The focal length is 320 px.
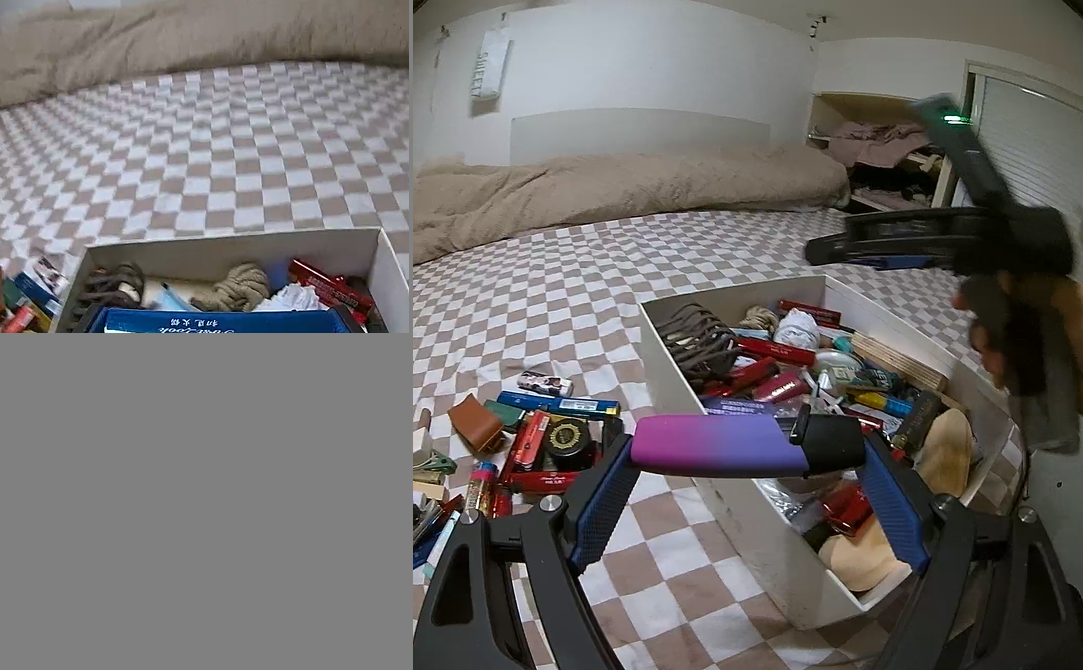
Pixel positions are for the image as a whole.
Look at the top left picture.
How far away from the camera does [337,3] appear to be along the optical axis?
2.674 ft

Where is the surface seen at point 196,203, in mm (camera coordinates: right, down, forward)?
(-12, 53, 463)

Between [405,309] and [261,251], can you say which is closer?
[405,309]

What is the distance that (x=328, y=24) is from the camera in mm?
801

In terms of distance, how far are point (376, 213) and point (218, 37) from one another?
0.689 metres

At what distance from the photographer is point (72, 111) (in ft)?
2.835

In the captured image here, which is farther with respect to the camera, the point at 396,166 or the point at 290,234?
the point at 396,166

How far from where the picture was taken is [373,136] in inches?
21.30

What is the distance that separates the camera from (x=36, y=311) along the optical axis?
0.327m

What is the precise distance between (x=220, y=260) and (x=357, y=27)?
82.0cm

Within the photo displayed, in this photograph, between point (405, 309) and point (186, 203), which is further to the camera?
point (186, 203)

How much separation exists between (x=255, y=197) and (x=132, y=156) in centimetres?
25.8

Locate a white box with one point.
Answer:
[399,282]

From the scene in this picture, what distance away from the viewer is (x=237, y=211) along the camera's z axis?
438 millimetres

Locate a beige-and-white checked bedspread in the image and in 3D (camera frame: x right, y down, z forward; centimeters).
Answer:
(269, 156), at (10.8, -1.7, 53.3)

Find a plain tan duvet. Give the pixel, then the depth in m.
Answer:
[243,31], 0.866 m

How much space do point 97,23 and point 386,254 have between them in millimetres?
1077

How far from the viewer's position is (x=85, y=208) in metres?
0.493

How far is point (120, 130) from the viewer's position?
27.39 inches

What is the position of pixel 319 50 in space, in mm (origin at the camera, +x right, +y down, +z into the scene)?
(318, -338, 837)
